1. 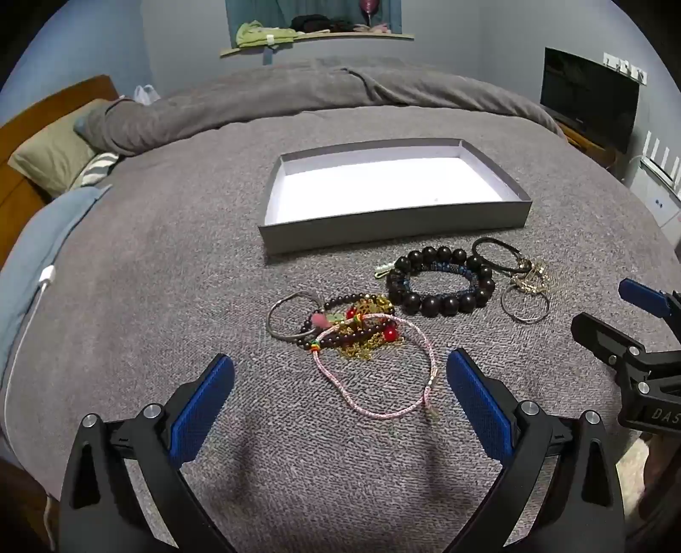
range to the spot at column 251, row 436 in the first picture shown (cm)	13.6
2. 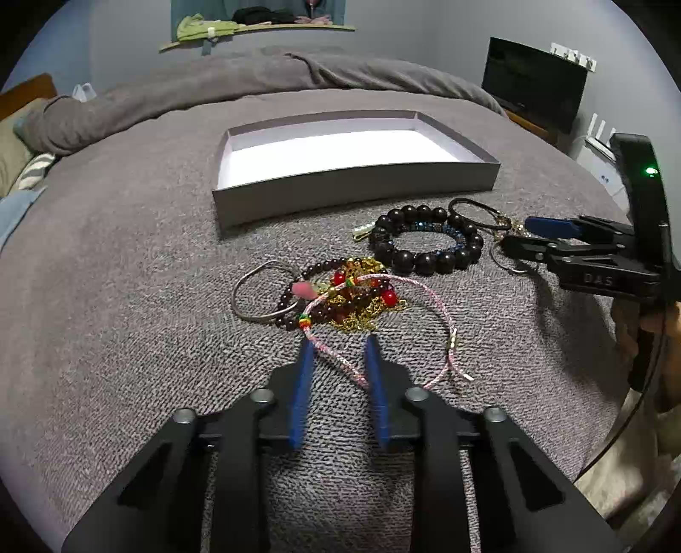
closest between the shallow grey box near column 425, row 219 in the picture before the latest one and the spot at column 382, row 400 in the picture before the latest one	spot at column 382, row 400 in the picture before the latest one
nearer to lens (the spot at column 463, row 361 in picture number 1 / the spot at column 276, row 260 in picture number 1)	spot at column 463, row 361 in picture number 1
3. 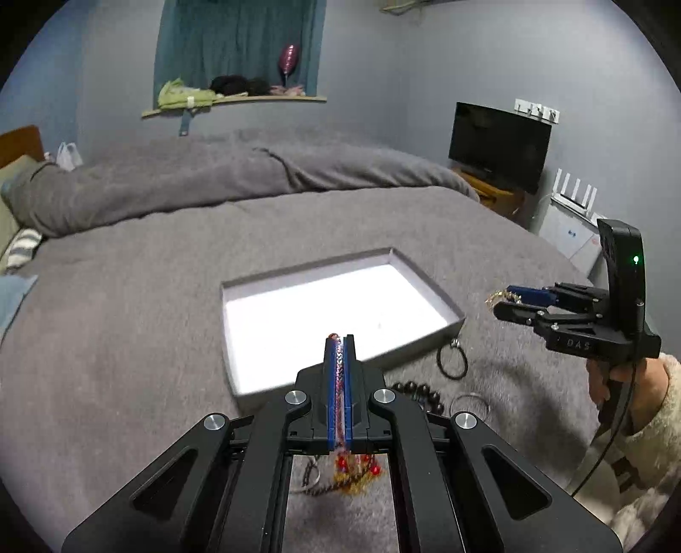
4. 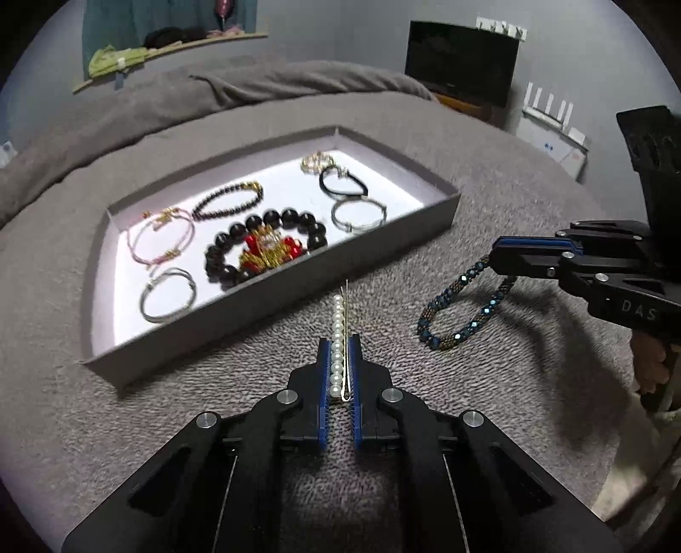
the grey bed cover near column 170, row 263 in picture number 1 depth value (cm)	26.3
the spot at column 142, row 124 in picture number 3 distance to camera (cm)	135.5
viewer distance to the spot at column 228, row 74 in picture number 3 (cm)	183.5
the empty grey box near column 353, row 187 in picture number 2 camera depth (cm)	20.6
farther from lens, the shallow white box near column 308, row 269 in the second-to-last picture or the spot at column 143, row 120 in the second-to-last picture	spot at column 143, row 120 in the second-to-last picture
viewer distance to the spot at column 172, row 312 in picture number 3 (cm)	33.2
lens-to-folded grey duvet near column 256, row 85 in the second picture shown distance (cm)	55.1
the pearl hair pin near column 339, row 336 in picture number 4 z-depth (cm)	14.1
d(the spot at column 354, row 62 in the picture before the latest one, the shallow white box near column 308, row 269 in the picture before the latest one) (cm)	248.9
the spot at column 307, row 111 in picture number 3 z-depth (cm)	198.9
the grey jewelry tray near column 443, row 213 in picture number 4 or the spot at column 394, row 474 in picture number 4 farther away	grey jewelry tray near column 443, row 213 in picture number 4
